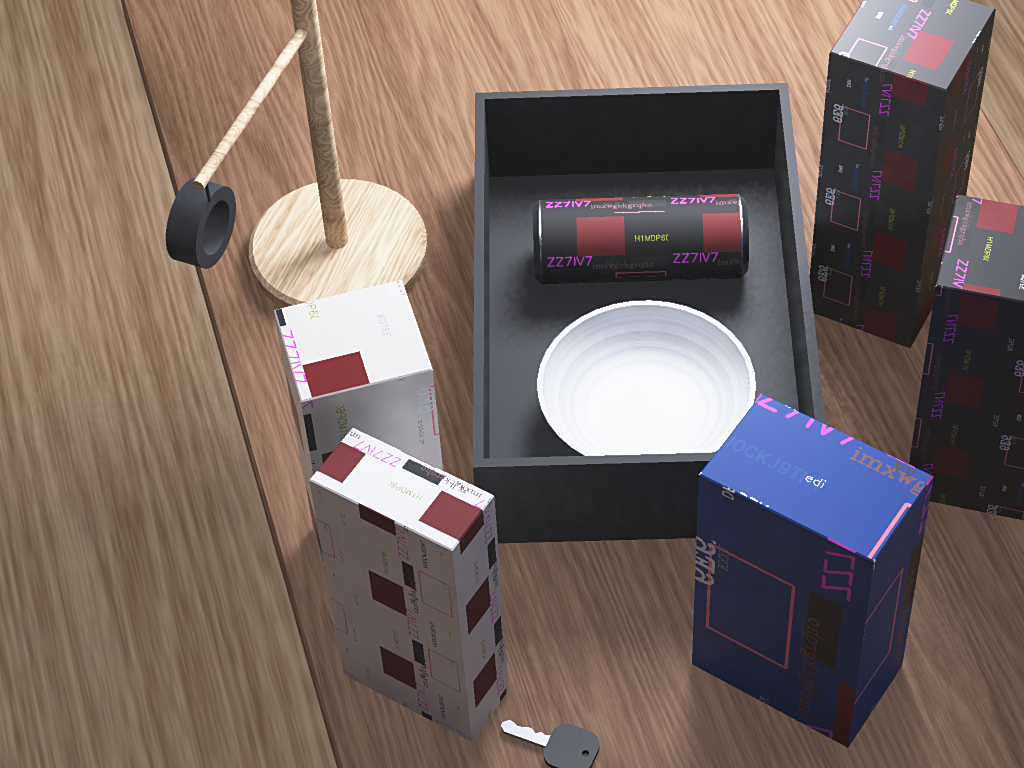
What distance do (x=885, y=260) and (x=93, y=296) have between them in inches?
47.07

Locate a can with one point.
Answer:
[640, 239]

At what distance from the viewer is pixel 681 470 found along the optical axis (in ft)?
4.397

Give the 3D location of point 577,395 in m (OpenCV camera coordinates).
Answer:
(0.040, 0.007, 1.449)

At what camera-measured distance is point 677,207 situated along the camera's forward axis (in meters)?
1.481

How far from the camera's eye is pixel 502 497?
4.459 feet

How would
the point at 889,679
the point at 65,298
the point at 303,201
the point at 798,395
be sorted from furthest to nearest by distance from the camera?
the point at 65,298 → the point at 303,201 → the point at 798,395 → the point at 889,679

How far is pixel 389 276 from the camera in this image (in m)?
1.511

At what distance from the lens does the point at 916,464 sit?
1.377 meters

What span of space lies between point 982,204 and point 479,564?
342mm

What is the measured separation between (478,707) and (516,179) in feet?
1.372

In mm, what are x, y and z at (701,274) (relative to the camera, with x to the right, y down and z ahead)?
(119, -69, 1489)

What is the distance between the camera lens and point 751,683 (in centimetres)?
131.2

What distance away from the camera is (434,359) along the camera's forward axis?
148.4 centimetres

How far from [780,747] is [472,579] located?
216 mm

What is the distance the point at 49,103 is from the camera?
2.609m

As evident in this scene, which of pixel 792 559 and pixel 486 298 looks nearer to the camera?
pixel 792 559

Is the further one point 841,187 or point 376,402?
point 841,187

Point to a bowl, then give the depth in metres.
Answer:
(645, 381), 1.458 metres
